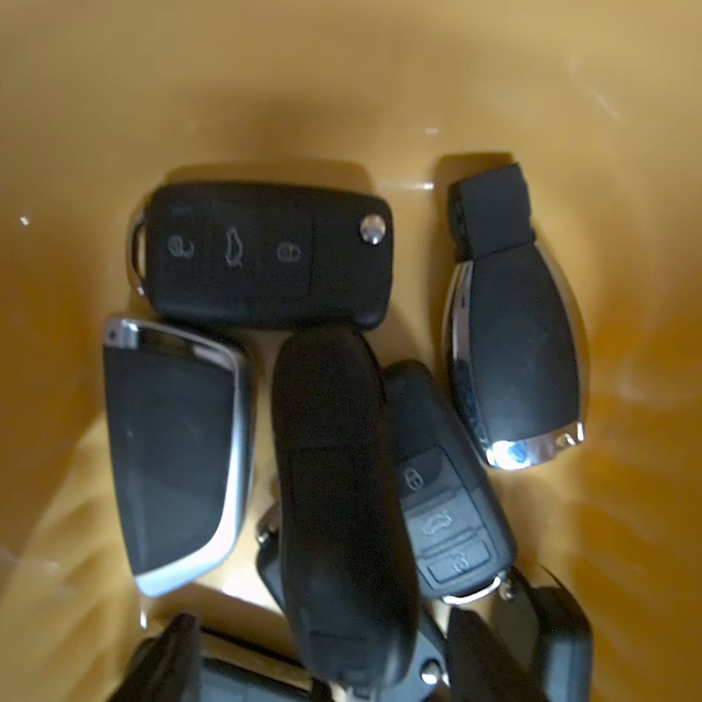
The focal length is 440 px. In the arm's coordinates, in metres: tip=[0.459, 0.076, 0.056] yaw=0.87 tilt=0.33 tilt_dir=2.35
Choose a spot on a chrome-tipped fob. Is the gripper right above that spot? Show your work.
Chrome-tipped fob: at (514, 342)
Where the gripper would land: (317, 632)
Gap right in the picture ≈ 0.055 m
Gap up in the picture ≈ 0.058 m
Picture right, in the arm's axes = (cos(yaw), sin(yaw)) = (cos(0.87), sin(0.87)) = (0.645, 0.764)
Picture up, in the arm's axes = (-sin(yaw), cos(yaw)) = (-0.764, 0.645)
Move = gap right · picture right + gap up · picture up = 0.055 · (0.645, 0.764) + 0.058 · (-0.764, 0.645) = (-0.009, 0.079) m
Goal = tip + move = (0.459, 0.076) + (-0.009, 0.079) = (0.450, 0.155) m
Distance to move = √((-0.009)² + 0.079²) = 0.080 m
Lined up (within 0.02 m)? 0.080 ≥ 0.02, so no
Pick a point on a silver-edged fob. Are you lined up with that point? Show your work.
Silver-edged fob: at (176, 457)
Where the gripper would land: (317, 632)
Gap right in the picture ≈ -0.037 m
Gap up in the picture ≈ 0.029 m
Picture right, in the arm's axes = (cos(yaw), sin(yaw)) = (cos(0.87), sin(0.87)) = (0.645, 0.764)
Picture up, in the arm's axes = (-sin(yaw), cos(yaw)) = (-0.764, 0.645)
Move = gap right · picture right + gap up · picture up = -0.037 · (0.645, 0.764) + 0.029 · (-0.764, 0.645) = (-0.046, -0.010) m
Goal = tip + move = (0.459, 0.076) + (-0.046, -0.010) = (0.413, 0.066) m
Distance to move = √((-0.046)² + (-0.010)²) = 0.047 m
Lined up (within 0.02 m)? 0.047 ≥ 0.02, so no
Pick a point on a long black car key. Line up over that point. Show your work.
Long black car key: at (342, 496)
Where the gripper would land: (317, 632)
Gap right in the picture ≈ 0.006 m
Gap up in the picture ≈ 0.027 m
Picture right, in the arm's axes = (cos(yaw), sin(yaw)) = (cos(0.87), sin(0.87)) = (0.645, 0.764)
Picture up, in the arm's axes = (-sin(yaw), cos(yaw)) = (-0.764, 0.645)
Move = gap right · picture right + gap up · picture up = 0.006 · (0.645, 0.764) + 0.027 · (-0.764, 0.645) = (-0.017, 0.022) m
Goal = tip + move = (0.459, 0.076) + (-0.017, 0.022) = (0.442, 0.098) m
Distance to move = √((-0.017)² + 0.022²) = 0.028 m
Lined up already (within 0.02 m)? 0.028 ≥ 0.02, so no
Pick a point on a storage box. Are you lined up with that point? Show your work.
Storage box: at (690, 328)
Where the gripper would land: (317, 632)
Gap right in the picture ≈ 0.085 m
Gap up in the picture ≈ 0.062 m
Picture right, in the arm's axes = (cos(yaw), sin(yaw)) = (cos(0.87), sin(0.87)) = (0.645, 0.764)
Picture up, in the arm's axes = (-sin(yaw), cos(yaw)) = (-0.764, 0.645)
Move = gap right · picture right + gap up · picture up = 0.085 · (0.645, 0.764) + 0.062 · (-0.764, 0.645) = (0.007, 0.105) m
Goal = tip + move = (0.459, 0.076) + (0.007, 0.105) = (0.466, 0.181) m
Distance to move = √(0.007² + 0.105²) = 0.105 m
Lined up (within 0.02 m)? 0.105 ≥ 0.02, so no
